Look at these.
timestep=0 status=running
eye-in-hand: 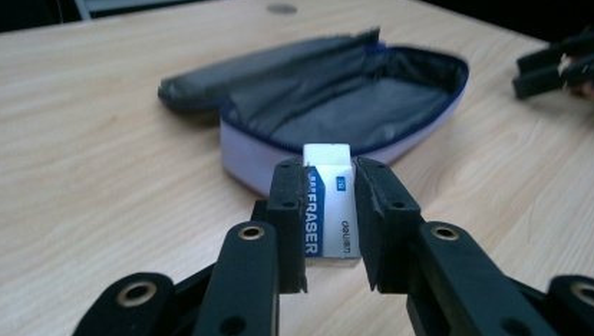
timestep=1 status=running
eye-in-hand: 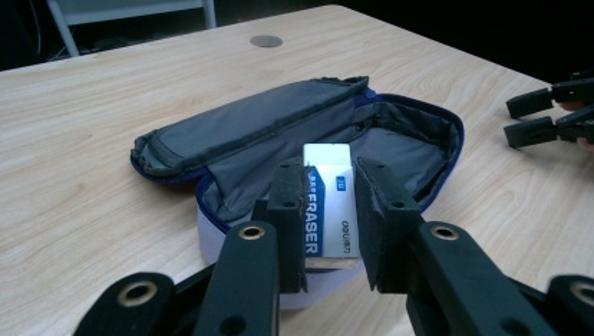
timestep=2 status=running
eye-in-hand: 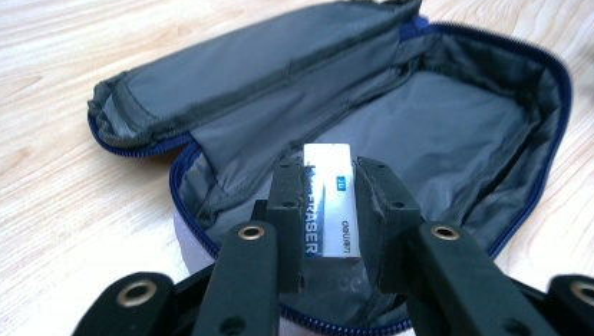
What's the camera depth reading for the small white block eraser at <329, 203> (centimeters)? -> Estimated at 10.0 centimetres.
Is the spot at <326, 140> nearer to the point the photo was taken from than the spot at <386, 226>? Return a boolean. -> false
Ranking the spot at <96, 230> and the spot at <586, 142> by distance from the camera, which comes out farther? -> The spot at <586, 142> is farther.
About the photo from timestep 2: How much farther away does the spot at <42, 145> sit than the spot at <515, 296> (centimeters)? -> 12.9 centimetres, approximately.
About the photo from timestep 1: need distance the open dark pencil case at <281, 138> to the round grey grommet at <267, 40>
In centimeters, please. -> Roughly 28.5 centimetres.
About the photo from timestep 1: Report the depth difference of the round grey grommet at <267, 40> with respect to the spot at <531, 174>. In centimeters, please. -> The gap is 18.4 centimetres.
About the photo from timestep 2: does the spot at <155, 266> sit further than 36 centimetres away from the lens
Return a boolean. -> false
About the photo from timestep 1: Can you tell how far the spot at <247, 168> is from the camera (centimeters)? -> Depth: 23.4 centimetres.
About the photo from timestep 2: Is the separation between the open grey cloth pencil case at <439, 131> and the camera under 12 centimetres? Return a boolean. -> false
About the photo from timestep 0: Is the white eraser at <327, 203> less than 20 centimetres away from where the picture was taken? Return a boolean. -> true
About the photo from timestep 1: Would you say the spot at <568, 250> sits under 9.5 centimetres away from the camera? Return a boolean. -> false
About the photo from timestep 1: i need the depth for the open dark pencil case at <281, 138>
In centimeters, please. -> Estimated at 25.0 centimetres.
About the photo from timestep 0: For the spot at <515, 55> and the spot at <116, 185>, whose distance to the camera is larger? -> The spot at <515, 55>, by depth.
